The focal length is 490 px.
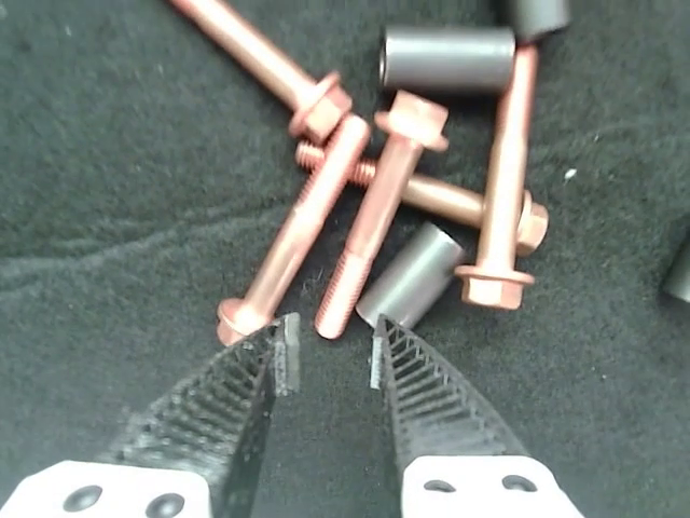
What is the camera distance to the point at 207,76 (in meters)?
0.159

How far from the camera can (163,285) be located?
6.46 inches

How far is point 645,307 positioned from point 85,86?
7.78 inches

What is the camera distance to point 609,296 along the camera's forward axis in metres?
0.161

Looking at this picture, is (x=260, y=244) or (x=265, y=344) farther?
(x=260, y=244)

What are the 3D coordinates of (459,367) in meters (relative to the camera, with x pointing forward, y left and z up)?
(0.165, -0.038, -0.038)

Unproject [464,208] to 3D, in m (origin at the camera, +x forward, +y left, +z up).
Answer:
(0.152, -0.037, 0.015)

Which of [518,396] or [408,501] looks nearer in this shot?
[408,501]

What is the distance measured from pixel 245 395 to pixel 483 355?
94 mm

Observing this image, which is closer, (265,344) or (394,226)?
(265,344)

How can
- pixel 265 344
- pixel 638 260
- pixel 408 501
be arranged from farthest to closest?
pixel 638 260 → pixel 265 344 → pixel 408 501

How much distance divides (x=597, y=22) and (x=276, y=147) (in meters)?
0.109

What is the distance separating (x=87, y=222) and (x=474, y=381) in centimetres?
14.0

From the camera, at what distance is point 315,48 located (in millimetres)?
157

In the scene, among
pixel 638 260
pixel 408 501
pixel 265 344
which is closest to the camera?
pixel 408 501

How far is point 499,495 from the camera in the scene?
2.90 inches

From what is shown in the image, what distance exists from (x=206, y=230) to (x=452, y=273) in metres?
0.082

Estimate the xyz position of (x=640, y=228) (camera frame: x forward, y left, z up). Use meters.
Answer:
(0.159, -0.096, 0.009)

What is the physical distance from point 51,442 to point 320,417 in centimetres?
9.4

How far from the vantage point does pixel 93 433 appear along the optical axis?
0.553 ft

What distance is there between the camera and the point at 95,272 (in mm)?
164

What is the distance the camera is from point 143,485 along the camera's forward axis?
0.073 meters

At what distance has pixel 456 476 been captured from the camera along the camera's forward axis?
0.078 meters
